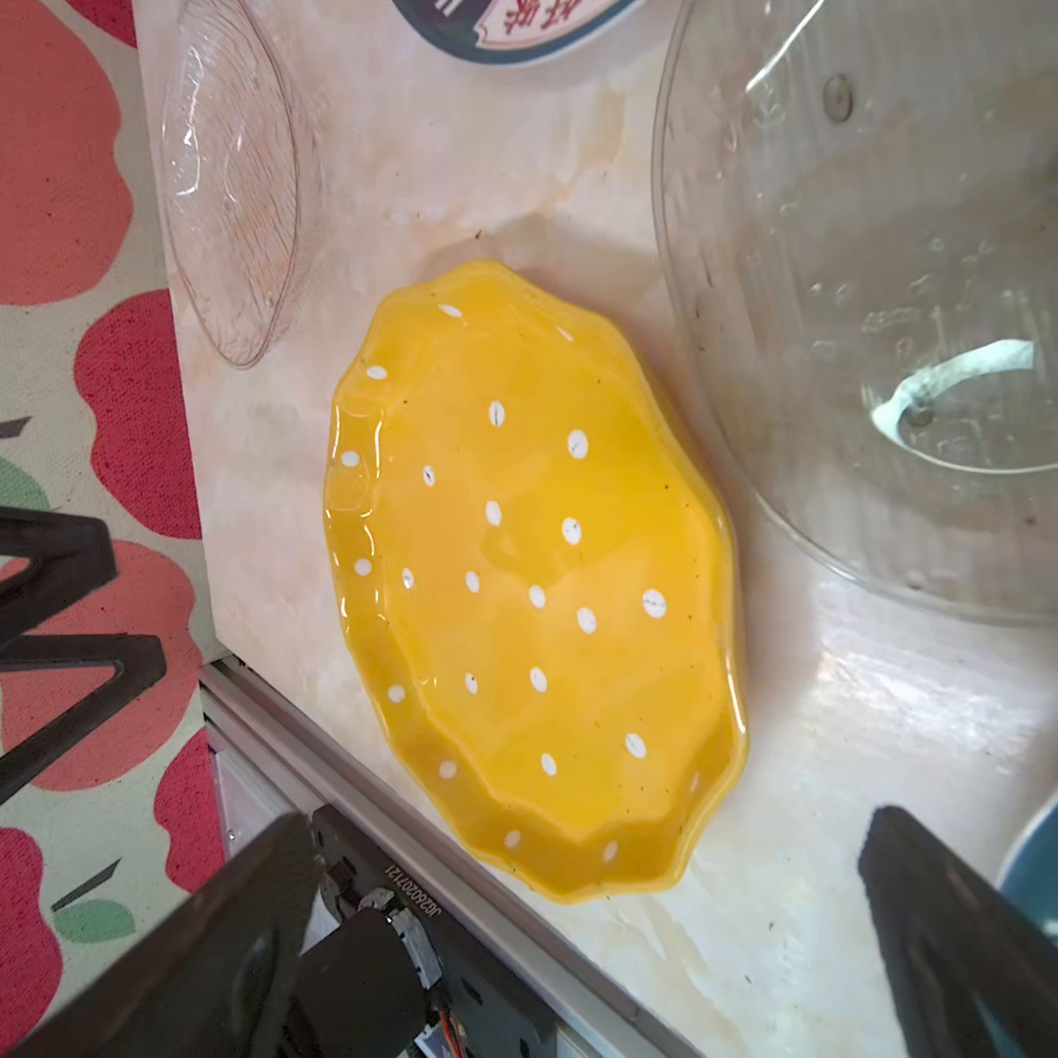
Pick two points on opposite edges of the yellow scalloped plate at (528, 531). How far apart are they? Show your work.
True size ≈ 18.5 cm
Opposite edges: (483, 261), (591, 898)
Apparent size = √((591 - 483)² + (898 - 261)²) = 646 px
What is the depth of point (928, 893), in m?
0.078
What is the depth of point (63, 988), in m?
0.467
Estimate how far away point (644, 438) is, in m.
0.164
